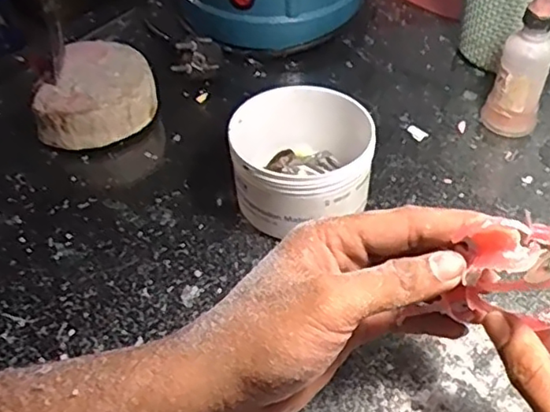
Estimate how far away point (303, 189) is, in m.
0.38
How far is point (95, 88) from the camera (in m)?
0.46
